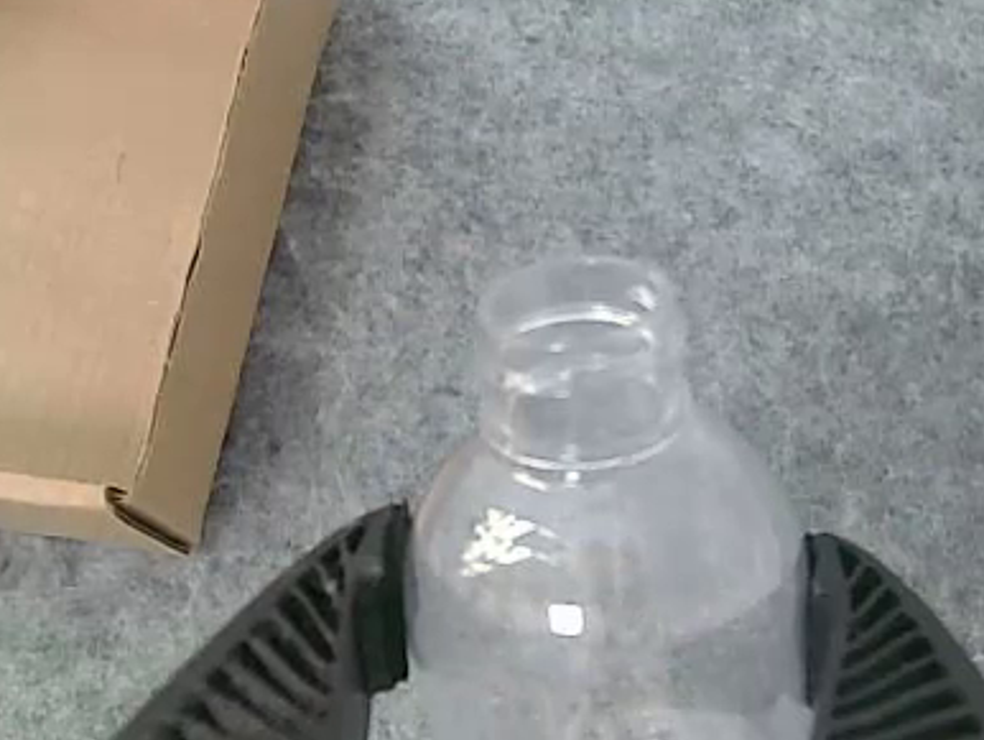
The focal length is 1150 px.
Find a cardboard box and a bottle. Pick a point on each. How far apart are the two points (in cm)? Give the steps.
Cardboard box: at (6, 345), depth ≈ 27.5 cm
Bottle: at (607, 600), depth ≈ 12.5 cm
Gap in the image plane ≈ 14.6 cm
Depth gap = 27.5 - 12.5 = 15.0 cm
Straight-line distance = sqrt(gap in the image plane^2 + depth gap^2) = sqrt(14.6^2 + 15.0^2) = 20.9 cm
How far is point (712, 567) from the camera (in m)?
0.13
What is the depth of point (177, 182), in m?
0.29
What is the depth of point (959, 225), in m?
0.30
